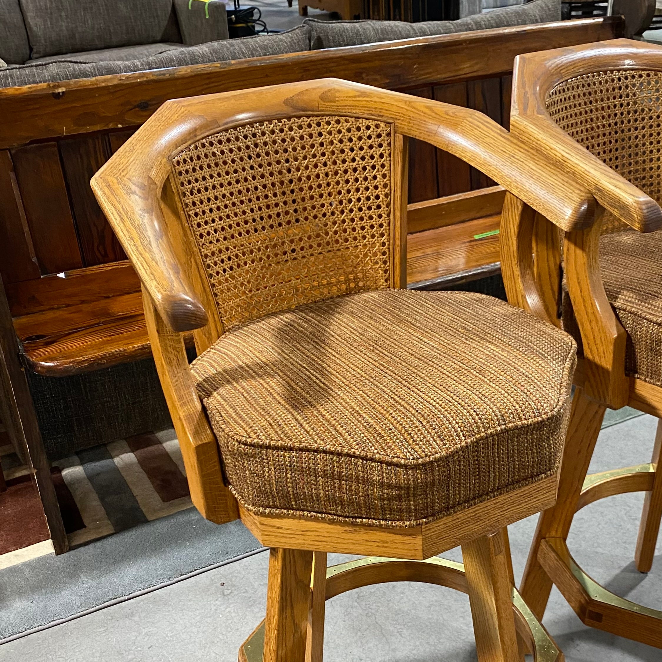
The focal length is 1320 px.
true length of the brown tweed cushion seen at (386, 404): 0.43 m
